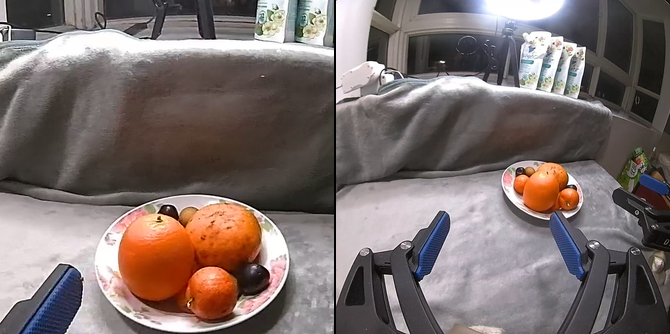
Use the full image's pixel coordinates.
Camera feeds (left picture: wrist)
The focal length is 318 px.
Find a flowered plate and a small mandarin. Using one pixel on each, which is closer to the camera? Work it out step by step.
Flowered plate: at (273, 266), depth ≈ 27.4 cm
Small mandarin: at (212, 293), depth ≈ 21.4 cm
Comparison: 21.4 < 27.4
Answer: small mandarin
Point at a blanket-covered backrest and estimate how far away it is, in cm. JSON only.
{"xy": [188, 122], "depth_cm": 34.2}
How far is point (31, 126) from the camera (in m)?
0.353
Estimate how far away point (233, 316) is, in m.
0.225
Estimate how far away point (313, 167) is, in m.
0.355
